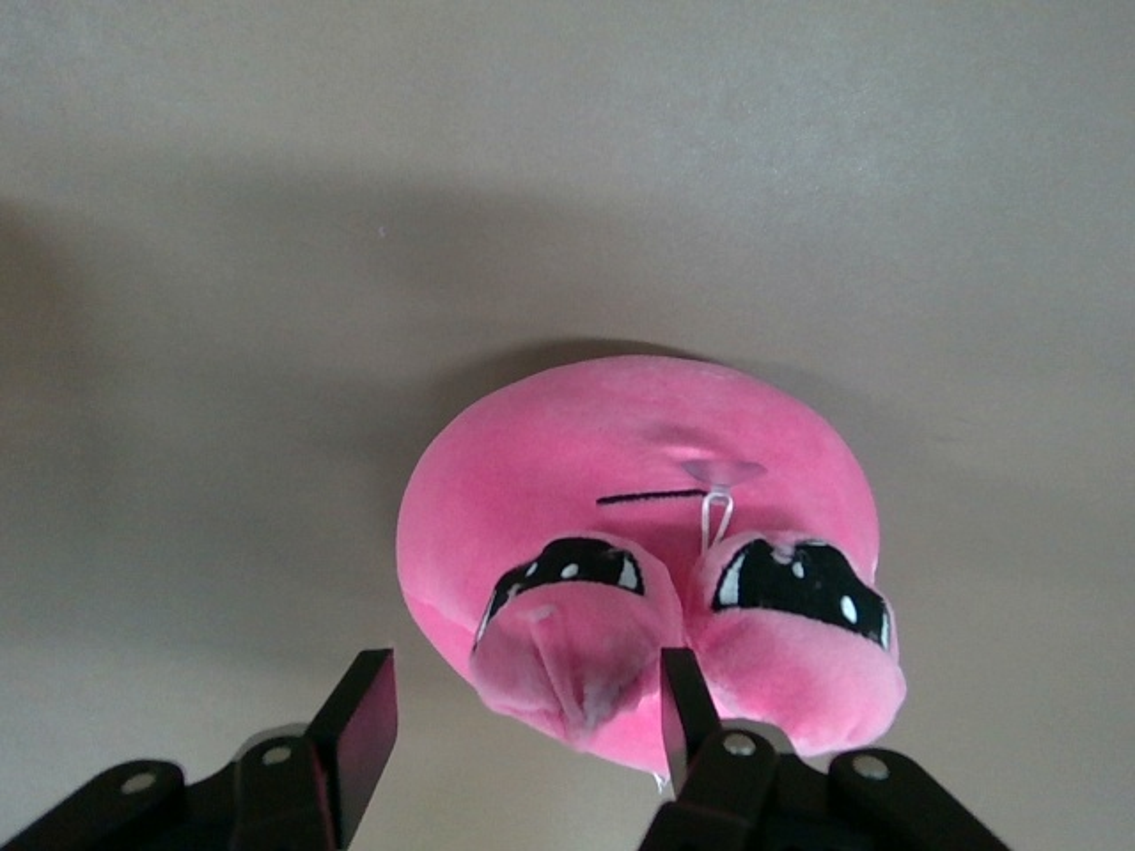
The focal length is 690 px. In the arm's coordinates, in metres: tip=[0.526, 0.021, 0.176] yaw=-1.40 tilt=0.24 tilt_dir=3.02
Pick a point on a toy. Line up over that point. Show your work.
Toy: pixel (621, 509)
Going straight down, the gripper lands at: (526, 678)
Offset right in the picture ≈ 0.023 m
Offset up in the picture ≈ 0.016 m
Picture right, in the arm's axes = (cos(yaw), sin(yaw)) = (cos(-1.40), sin(-1.40)) = (0.170, -0.985)
Picture up, in the arm's axes = (-sin(yaw), cos(yaw)) = (0.985, 0.170)
Move = offset right × picture right + offset up × picture up = 0.023 × (0.170, -0.985) + 0.016 × (0.985, 0.170) = (0.020, -0.020) m
New position = tip + move = (0.526, 0.021) + (0.020, -0.020) = (0.546, 0.001) m
Length of the move = √(0.020² + (-0.020)²) = 0.028 m
Lined up to begin with (within 0.02 m)? 0.028 ≥ 0.02, so no
